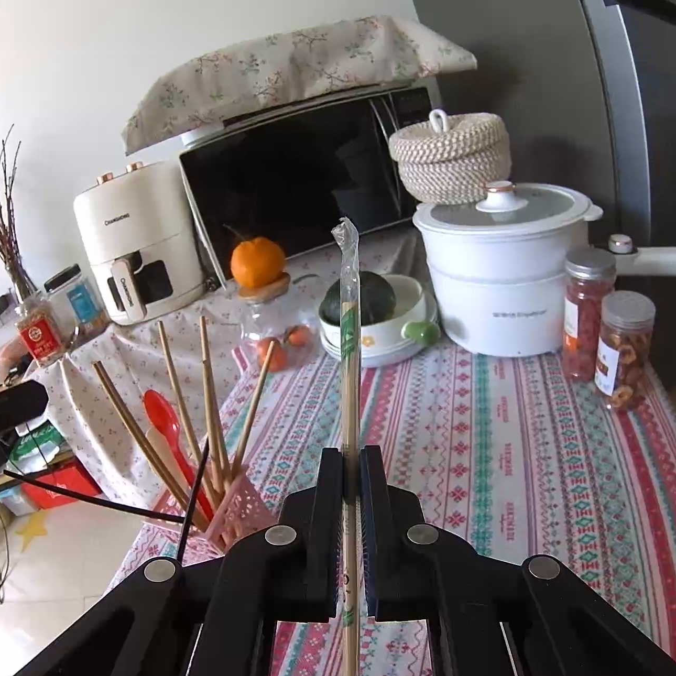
<question>Does the width of the squash near (258, 261) exceed 4 cm?</question>
<answer>Yes.</answer>
<question>Distance of the squash near (258, 261) from the lens?</question>
<answer>54.0 cm.</answer>
<question>What's the range from the camera to the red spoon?</question>
<answer>29.2 cm.</answer>
